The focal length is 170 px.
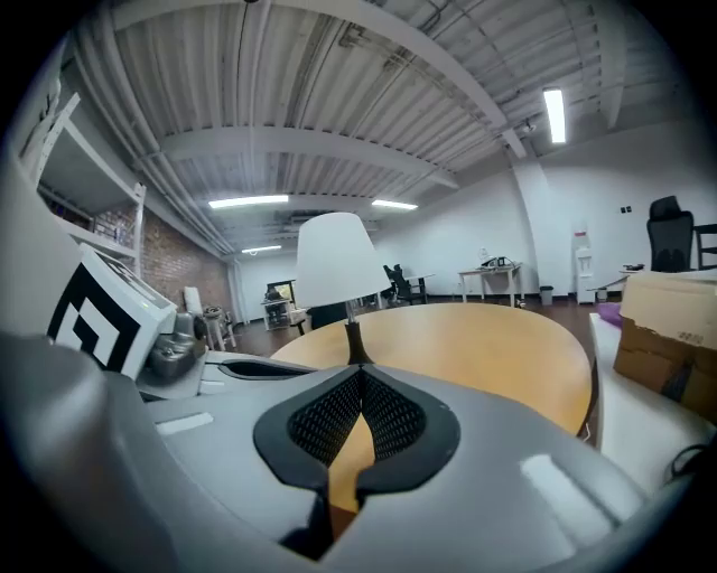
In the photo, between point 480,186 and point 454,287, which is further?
point 454,287

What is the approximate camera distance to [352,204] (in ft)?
13.058

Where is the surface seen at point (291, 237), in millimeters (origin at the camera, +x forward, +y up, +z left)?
(5476, 1507, 2378)

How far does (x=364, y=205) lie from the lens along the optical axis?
163.27 inches

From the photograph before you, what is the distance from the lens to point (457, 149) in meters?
2.403

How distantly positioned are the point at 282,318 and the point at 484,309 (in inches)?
214.31

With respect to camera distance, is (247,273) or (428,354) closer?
(428,354)

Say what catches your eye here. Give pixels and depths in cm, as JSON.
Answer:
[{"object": "lamp", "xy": [337, 261], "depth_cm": 29.7}]

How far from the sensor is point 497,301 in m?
2.982

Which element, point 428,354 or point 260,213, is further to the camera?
point 260,213

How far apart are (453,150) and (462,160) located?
0.525 meters

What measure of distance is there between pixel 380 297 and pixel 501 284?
319.9 cm

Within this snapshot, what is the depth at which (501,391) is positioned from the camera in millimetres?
217

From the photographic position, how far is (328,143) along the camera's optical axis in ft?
6.225

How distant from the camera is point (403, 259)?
5.284 meters

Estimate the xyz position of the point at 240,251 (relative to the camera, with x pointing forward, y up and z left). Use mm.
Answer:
(4710, 973, 3872)

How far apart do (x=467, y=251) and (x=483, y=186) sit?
1511 mm

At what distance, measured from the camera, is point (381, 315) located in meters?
0.972
